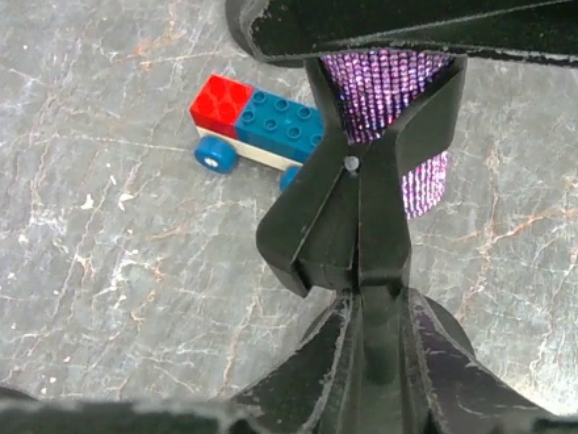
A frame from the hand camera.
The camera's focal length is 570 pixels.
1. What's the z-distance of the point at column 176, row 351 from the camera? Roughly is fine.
0.36 meters
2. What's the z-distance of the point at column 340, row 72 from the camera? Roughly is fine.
0.14 meters
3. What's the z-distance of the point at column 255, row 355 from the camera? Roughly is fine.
0.35 meters
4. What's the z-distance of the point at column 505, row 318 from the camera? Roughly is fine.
0.34 meters
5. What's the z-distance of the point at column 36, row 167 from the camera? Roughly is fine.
0.43 meters
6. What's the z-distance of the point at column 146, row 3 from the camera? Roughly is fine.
0.49 meters
